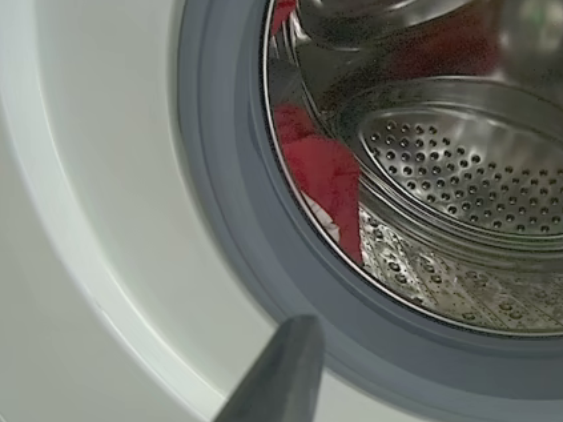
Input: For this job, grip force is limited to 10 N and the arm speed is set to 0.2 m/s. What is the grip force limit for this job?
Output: 10 N
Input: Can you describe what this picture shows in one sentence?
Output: It looks into the metal drum of a white front-loading washing machine with some red fabric inside, with a dark grey gripper finger at the bottom edge.
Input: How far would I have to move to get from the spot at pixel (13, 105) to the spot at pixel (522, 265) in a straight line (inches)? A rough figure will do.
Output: 21 inches
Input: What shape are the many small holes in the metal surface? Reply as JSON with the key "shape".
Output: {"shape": "round"}
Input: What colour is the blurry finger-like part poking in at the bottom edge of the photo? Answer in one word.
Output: Grey
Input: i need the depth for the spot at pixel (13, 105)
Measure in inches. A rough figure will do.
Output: 15 inches
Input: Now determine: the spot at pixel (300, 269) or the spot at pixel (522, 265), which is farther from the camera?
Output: the spot at pixel (522, 265)
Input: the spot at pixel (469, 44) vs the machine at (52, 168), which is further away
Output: the spot at pixel (469, 44)
